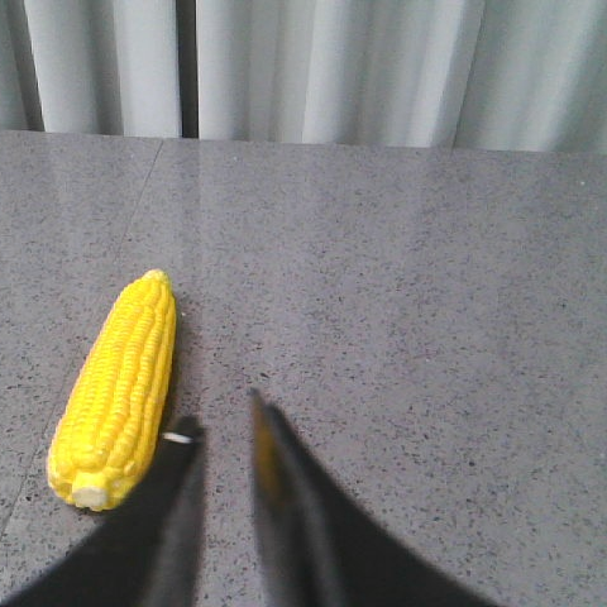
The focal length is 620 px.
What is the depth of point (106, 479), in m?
0.288
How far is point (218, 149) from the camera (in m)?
0.664
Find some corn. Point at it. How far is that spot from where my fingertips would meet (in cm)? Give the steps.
Where the fingertips would meet: at (235, 459), depth: about 11.7 cm
Corn: at (104, 441), depth: about 29.0 cm
Ahead = object depth - fingertip depth = 29.0 - 11.7 = 17.3 cm
Right of the fingertips: about -5.7 cm
Down from the fingertips: about 3.9 cm
Total distance = sqrt(ahead^2 + right^2 + down^2) = sqrt(17.3^2 + (-5.7)^2 + 3.9^2) = 18.6 cm
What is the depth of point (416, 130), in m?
0.677
